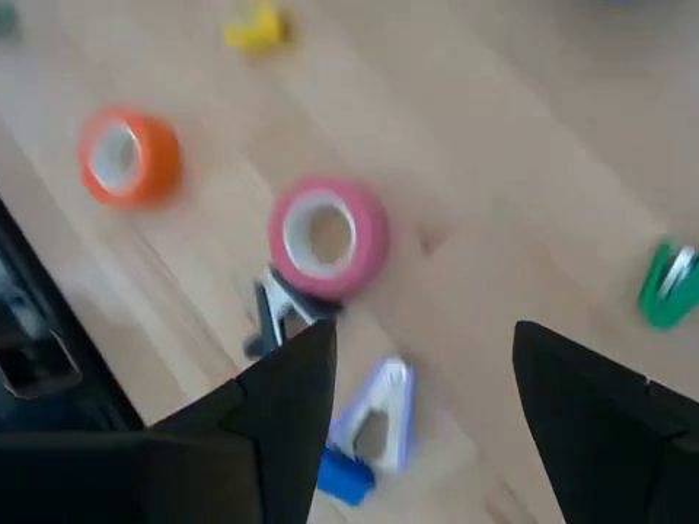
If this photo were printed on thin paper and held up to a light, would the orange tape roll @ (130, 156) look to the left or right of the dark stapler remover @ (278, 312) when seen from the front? left
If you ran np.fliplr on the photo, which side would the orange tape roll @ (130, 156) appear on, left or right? right
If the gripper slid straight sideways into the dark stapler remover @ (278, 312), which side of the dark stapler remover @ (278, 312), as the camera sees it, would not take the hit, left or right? left
